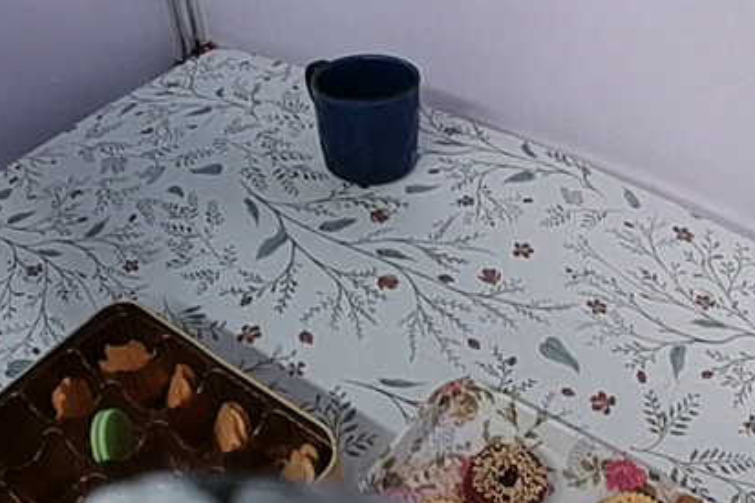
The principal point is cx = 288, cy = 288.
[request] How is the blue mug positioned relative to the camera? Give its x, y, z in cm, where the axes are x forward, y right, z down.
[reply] (52.6, 5.7, -17.7)
